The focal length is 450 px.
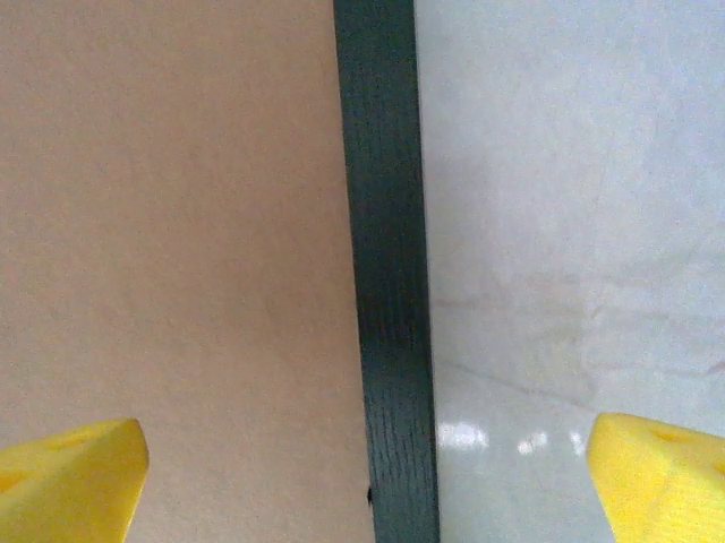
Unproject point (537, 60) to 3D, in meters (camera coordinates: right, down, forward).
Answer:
(0.049, -0.058, 0.120)

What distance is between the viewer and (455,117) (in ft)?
0.411

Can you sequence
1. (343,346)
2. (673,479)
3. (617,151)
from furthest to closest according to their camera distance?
(343,346), (617,151), (673,479)

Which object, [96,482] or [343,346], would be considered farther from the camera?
[343,346]

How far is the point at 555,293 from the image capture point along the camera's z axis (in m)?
0.129

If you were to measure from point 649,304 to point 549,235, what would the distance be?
0.112 ft

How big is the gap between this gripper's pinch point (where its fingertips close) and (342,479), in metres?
0.066

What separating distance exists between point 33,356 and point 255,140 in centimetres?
11.7

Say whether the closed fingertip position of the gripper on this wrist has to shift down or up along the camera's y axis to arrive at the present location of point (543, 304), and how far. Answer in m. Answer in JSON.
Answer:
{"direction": "up", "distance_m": 0.026}

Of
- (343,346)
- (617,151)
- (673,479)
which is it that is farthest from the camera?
(343,346)

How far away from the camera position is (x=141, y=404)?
158 mm

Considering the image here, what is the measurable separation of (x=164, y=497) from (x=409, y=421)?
0.318ft

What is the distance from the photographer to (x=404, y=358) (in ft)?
0.453

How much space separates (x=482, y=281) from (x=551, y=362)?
3.2 cm

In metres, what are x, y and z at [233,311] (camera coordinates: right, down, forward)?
(-0.041, 0.013, 0.146)

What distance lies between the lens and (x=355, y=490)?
149 millimetres

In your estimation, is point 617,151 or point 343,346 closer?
point 617,151

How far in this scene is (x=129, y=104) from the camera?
0.462 ft

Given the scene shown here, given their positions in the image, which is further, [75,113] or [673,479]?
[75,113]

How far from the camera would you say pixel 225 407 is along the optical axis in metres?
0.152

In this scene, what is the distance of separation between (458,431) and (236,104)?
0.123 metres

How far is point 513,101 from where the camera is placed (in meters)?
0.122

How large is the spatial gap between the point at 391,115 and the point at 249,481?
0.131m

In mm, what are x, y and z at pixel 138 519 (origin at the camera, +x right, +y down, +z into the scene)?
(-82, 93, 166)

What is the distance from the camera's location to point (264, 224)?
0.140 meters

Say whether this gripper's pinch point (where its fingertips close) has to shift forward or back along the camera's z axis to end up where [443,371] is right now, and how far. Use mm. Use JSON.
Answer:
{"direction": "forward", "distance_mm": 45}

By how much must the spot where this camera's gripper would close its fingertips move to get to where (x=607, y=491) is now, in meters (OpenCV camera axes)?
(0.048, 0.008, -0.005)
